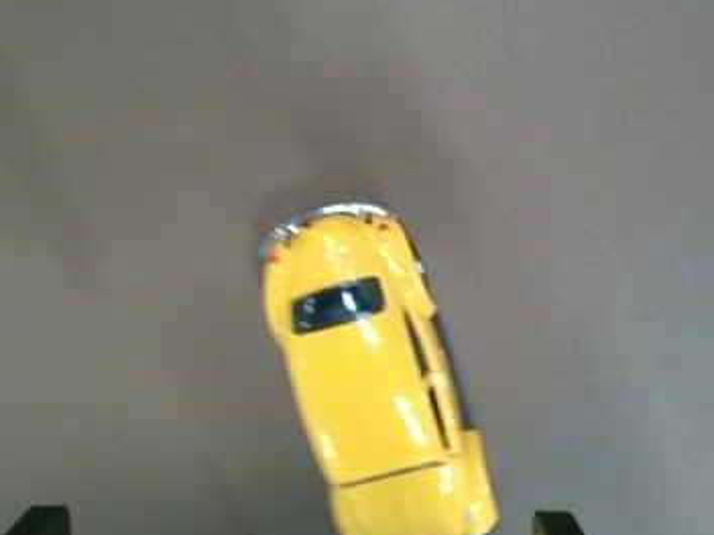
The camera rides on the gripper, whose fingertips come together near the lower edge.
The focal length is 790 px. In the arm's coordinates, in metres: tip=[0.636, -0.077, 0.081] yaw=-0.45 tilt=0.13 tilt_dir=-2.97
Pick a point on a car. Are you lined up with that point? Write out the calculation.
Car: pixel (373, 387)
Where the gripper would land: (338, 428)
Offset right in the image ≈ 0.010 m
Offset up in the image ≈ 0.012 m
Image right, in the arm's axes = (cos(yaw), sin(yaw)) = (cos(-0.45), sin(-0.45)) = (0.900, -0.435)
Image up, in the arm's axes = (-sin(yaw), cos(yaw)) = (0.435, 0.900)
Move = offset right * image right + offset up * image up = 0.010 * (0.900, -0.435) + 0.012 * (0.435, 0.900) = (0.014, 0.006) m
Target = tip + move = (0.636, -0.077) + (0.014, 0.006) = (0.650, -0.071) m
Length of the move = sqrt(0.014^2 + 0.006^2) = 0.015 m
Lined up (within 0.02 m)? 0.015 < 0.02, so yes
